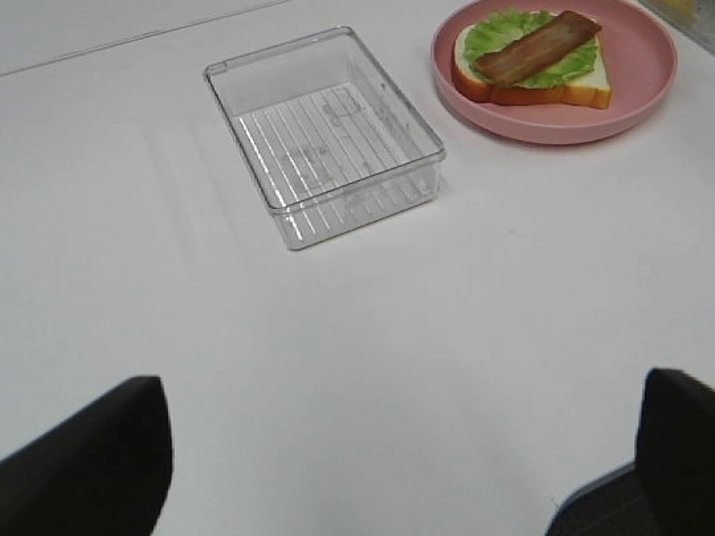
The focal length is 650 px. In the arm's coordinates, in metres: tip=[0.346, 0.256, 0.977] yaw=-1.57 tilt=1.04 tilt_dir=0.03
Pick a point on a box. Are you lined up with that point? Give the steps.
Box: pixel (342, 155)
Where the gripper would land if it went straight down: below the image
Gap right in the image: about -0.057 m
Gap up in the image: about 0.343 m
Image right, in the arm's axes = (cos(yaw), sin(yaw)) = (cos(-1.57), sin(-1.57)) = (0.001, -1.000)
Image up, in the arm's axes = (-sin(yaw), cos(yaw)) = (1.000, 0.001)
Move = gap right * image right + gap up * image up = -0.057 * (0.001, -1.000) + 0.343 * (1.000, 0.001) = (0.343, 0.057) m
Goal = tip + move = (0.346, 0.256) + (0.343, 0.057) = (0.689, 0.313) m
Length of the move = sqrt(0.343^2 + 0.057^2) = 0.348 m
Lined up (within 0.02 m)? 0.348 >= 0.02, so no
